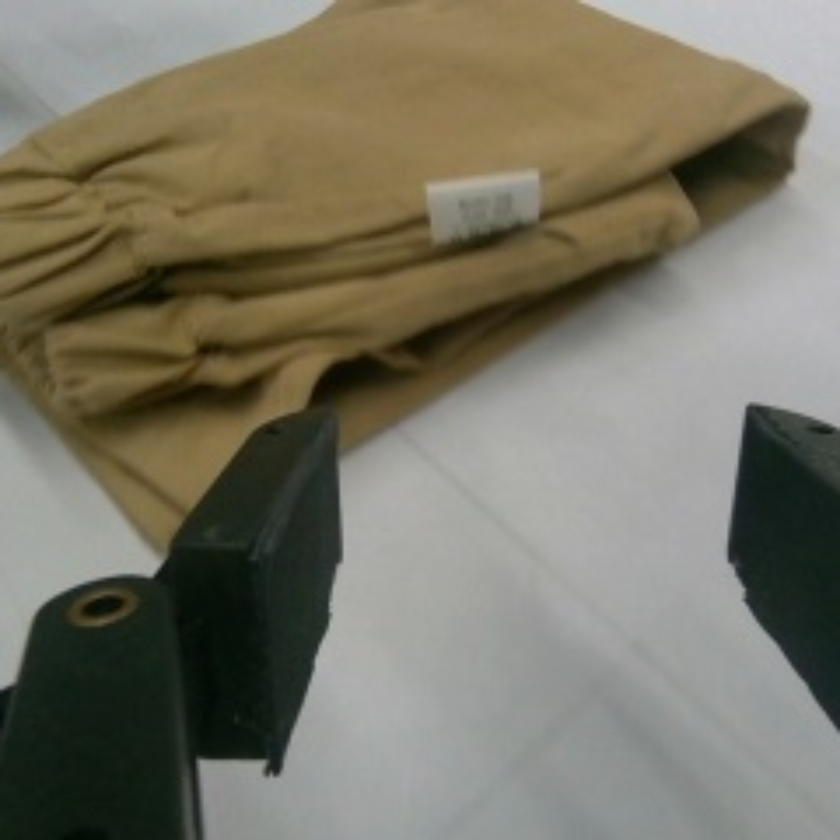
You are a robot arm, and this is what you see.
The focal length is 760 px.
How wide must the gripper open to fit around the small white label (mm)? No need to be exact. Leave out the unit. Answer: 14
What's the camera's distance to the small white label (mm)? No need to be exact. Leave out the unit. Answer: 187
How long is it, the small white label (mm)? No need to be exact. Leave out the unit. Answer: 28
